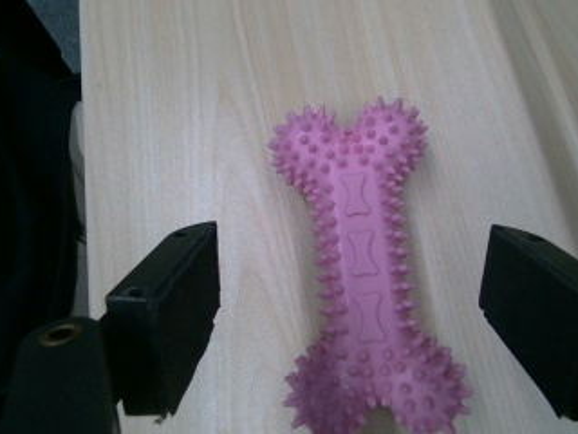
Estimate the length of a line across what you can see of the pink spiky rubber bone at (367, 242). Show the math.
True size ≈ 10.1 cm
Opposite edges: (360, 114), (378, 404)
Size in the image = √((378 - 360)² + (404 - 114)²) = 291 px
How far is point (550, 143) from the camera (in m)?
0.162
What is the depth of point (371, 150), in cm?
14.2
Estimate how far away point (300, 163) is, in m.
0.146
